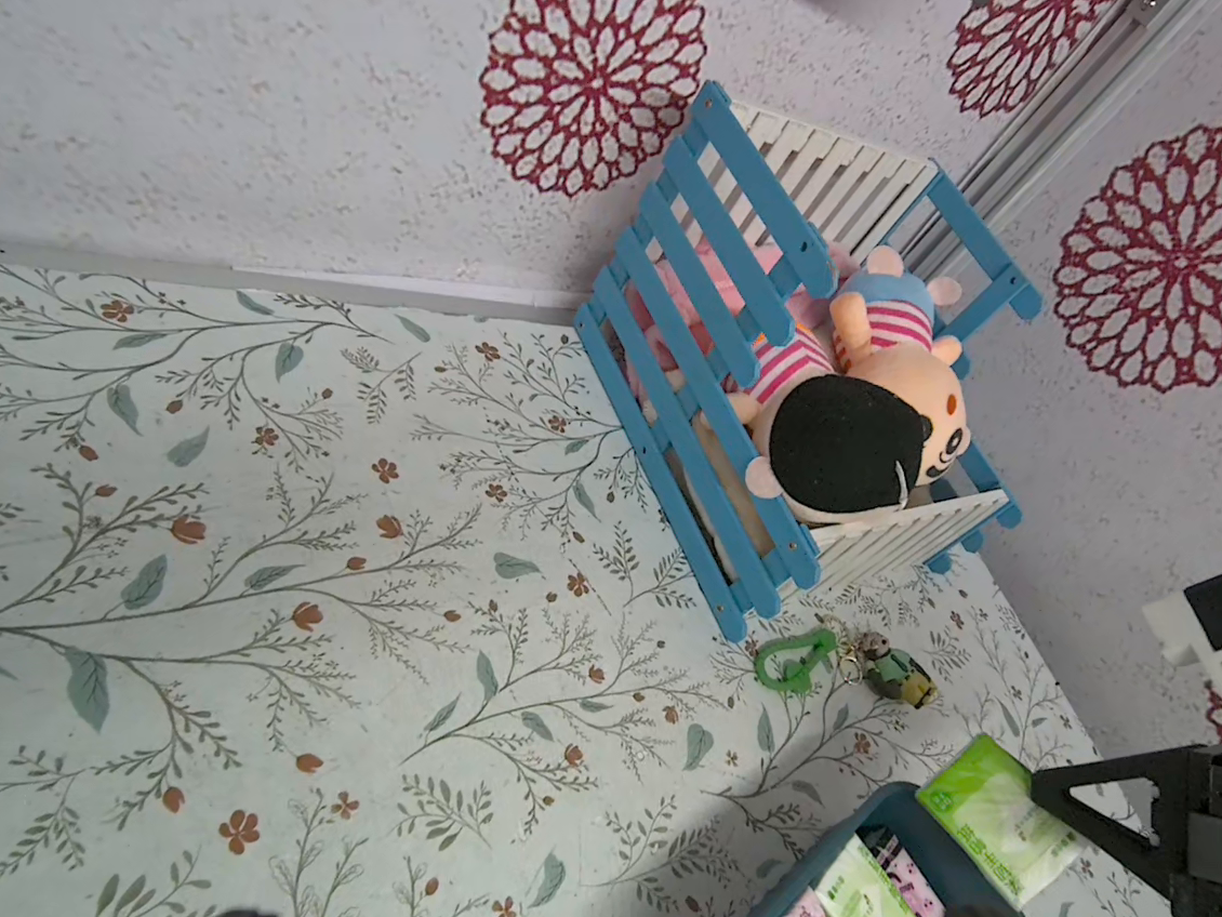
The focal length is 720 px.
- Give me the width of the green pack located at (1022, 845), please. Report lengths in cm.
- ~4.8 centimeters
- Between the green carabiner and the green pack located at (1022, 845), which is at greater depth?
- the green carabiner
